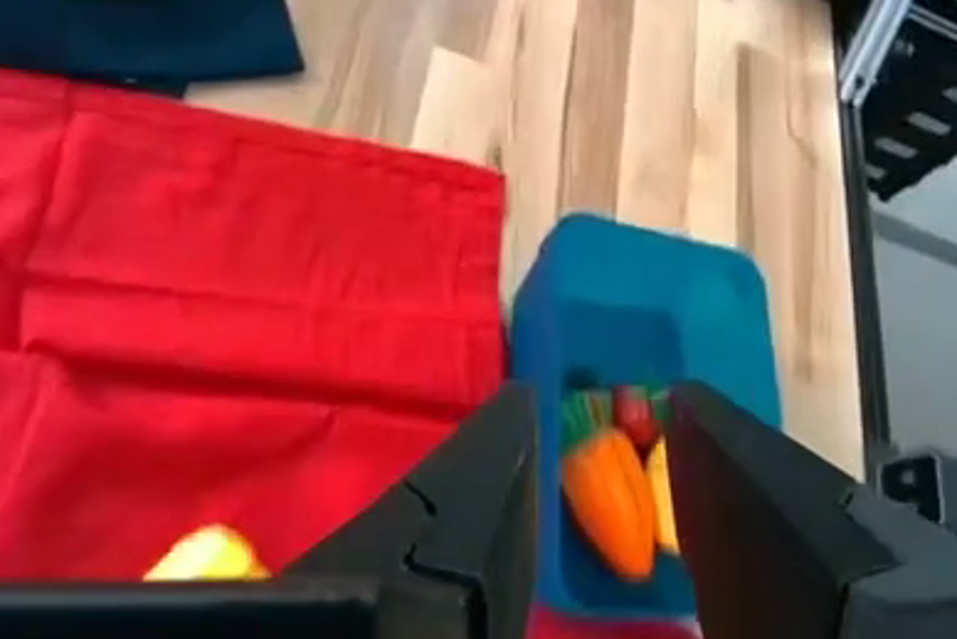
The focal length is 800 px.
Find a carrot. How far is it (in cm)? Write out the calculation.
Position in the image: (605, 487)
Edges: (569, 400), (646, 579)
Apparent size = sqrt((646 - 569)^2 + (579 - 400)^2) = 195 px
Physical size: about 9.2 cm
Distance from the camera = focal length * physical size / apparent size = 800 * 9.2 / 195 = 37.7 cm
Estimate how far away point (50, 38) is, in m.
0.386
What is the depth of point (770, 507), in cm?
7.2
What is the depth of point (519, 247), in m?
0.463
